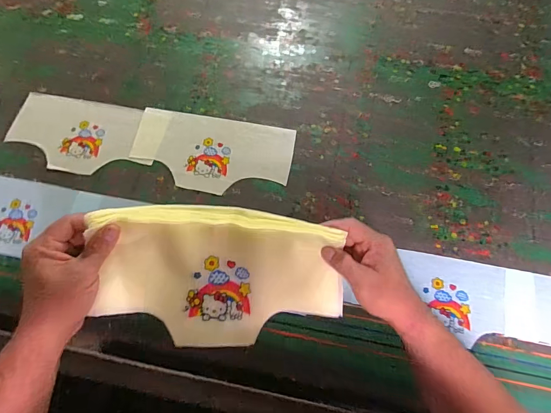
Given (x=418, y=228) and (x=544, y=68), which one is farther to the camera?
(x=544, y=68)

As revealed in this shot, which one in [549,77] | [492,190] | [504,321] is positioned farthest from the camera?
[549,77]

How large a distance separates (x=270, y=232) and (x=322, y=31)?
0.538m

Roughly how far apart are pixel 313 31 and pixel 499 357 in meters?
0.698

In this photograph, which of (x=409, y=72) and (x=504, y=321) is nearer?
(x=504, y=321)

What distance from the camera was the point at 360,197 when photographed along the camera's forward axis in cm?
64.0

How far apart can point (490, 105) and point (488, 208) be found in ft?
0.703

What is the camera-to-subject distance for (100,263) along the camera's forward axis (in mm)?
404

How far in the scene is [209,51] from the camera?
2.529 ft

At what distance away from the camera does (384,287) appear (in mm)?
423

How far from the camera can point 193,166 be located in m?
0.674

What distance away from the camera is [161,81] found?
74.9 cm

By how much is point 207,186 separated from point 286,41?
0.363m

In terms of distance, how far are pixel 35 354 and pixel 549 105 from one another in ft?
2.980

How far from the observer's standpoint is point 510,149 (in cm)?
66.5

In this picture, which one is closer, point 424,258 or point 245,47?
point 424,258

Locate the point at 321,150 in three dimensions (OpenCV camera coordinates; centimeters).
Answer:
(8.5, -10.4, 67.5)

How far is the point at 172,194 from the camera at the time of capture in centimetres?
65.5

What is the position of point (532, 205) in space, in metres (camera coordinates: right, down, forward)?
(0.440, -0.002, 0.622)

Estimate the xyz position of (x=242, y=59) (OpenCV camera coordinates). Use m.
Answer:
(-0.070, -0.309, 0.761)

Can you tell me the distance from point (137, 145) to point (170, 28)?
0.972 feet

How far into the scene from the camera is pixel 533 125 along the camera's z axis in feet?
2.224

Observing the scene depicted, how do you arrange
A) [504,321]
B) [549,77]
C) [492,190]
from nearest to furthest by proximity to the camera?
1. [504,321]
2. [492,190]
3. [549,77]
